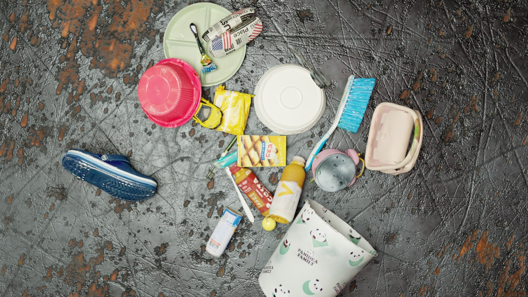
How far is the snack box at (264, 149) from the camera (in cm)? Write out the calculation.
Opposite edges: (237, 150), (286, 150)
Real span parallel to the image plane ≈ 13.6 cm
Span in pixels = 286 − 237 = 49 px
Focal length ≈ 380 px
Distance = focal length × real span / span in pixels = 380 × 13.6 / 49 = 105.5 cm
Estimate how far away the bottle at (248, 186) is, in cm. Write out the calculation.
Opposite edges: (229, 167), (269, 214)
Real span parallel to the image plane ≈ 17.2 cm
Span in pixels = √((269 − 229)² + (214 − 167)²) = 62 px
Distance = focal length × real span / span in pixels = 380 × 17.2 / 62 = 105.4 cm
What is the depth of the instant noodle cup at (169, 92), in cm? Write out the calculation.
Opposite edges: (169, 58), (169, 127)
Real span parallel to the image plane ≈ 18.6 cm
Span in pixels = 127 − 58 = 69 px
Distance = focal length × real span / span in pixels = 380 × 18.6 / 69 = 102.4 cm
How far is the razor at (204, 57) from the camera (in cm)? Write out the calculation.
Opposite edges: (192, 22), (206, 73)
Real span parallel to the image plane ≈ 14.4 cm
Span in pixels = √((206 − 192)² + (73 − 22)²) = 53 px
Distance = focal length × real span / span in pixels = 380 × 14.4 / 53 = 103.2 cm
